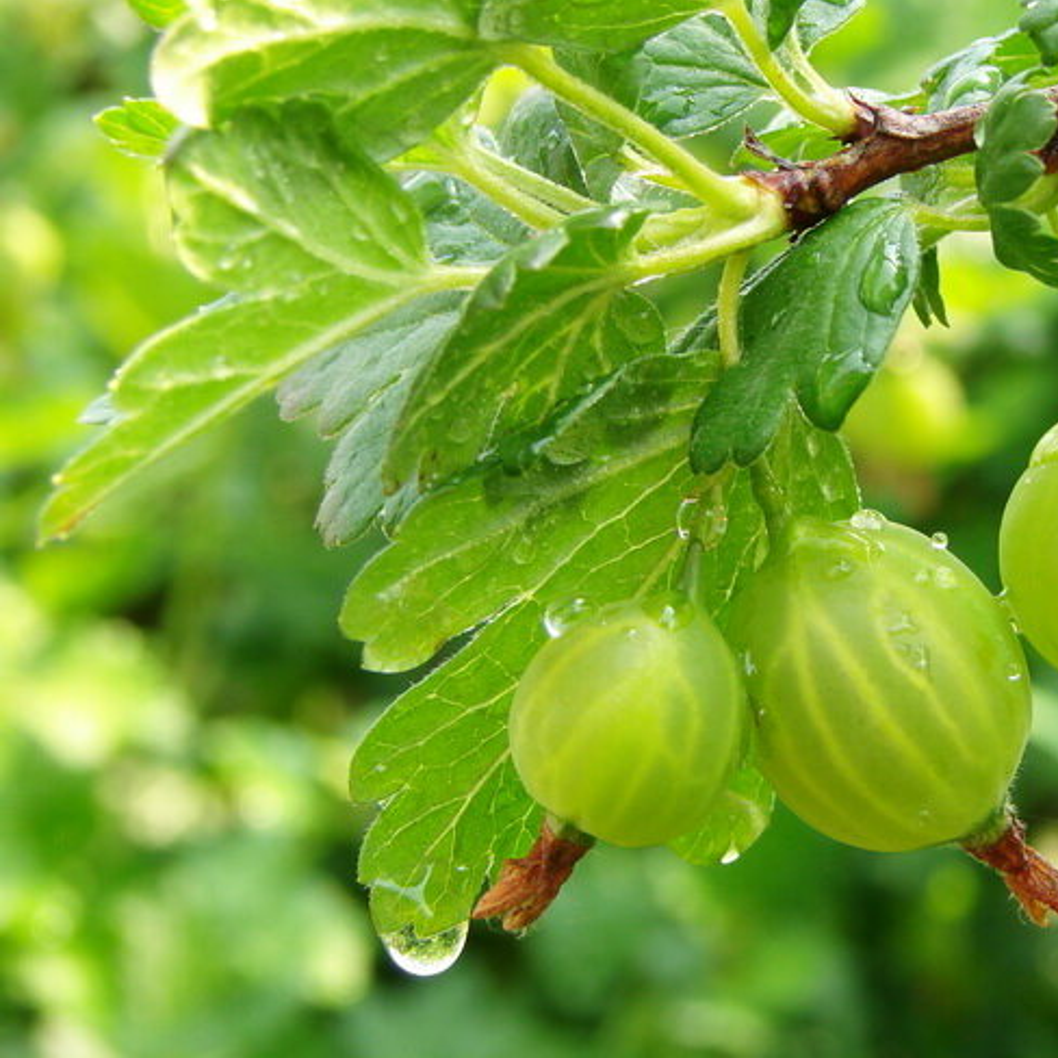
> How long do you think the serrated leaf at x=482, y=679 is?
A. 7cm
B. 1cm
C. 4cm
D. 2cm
C. 4cm
